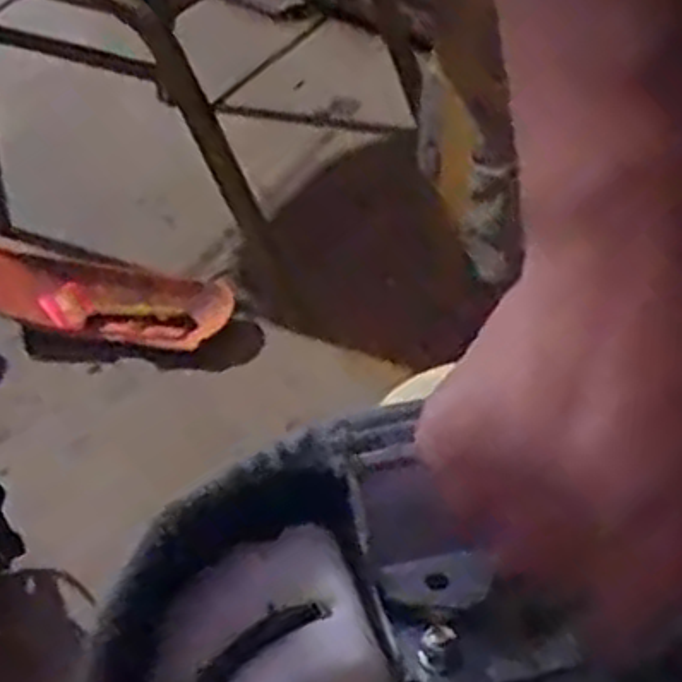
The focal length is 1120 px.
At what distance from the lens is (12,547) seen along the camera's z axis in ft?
3.450

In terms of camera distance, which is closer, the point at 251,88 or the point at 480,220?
the point at 480,220

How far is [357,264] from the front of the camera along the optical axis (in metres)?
1.416

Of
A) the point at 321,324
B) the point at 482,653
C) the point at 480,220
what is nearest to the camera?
the point at 482,653

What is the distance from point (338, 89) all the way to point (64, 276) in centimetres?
58.8

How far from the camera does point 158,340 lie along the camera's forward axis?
132.9 centimetres

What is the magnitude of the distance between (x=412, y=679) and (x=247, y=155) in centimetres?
125.5

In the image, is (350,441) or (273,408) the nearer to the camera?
(350,441)

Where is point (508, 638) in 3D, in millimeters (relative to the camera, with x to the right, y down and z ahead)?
(48, 85, 315)

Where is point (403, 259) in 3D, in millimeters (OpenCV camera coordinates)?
(81, -104, 1455)

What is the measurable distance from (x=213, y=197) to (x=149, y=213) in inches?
4.22

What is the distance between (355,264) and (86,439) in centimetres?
39.5

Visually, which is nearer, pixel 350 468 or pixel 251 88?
pixel 350 468

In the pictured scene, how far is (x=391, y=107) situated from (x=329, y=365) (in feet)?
1.775

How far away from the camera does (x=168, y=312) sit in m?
1.349

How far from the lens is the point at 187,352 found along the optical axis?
132.0 centimetres

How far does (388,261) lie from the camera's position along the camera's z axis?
1.442 meters

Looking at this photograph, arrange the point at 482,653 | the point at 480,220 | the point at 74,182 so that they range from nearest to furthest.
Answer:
the point at 482,653, the point at 480,220, the point at 74,182

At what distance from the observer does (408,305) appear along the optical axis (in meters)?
1.466

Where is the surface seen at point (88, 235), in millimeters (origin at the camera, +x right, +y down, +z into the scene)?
(-364, -150, 1631)

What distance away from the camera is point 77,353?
1335 millimetres

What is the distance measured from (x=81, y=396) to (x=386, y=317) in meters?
0.398

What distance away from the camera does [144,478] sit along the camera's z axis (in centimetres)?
139.0
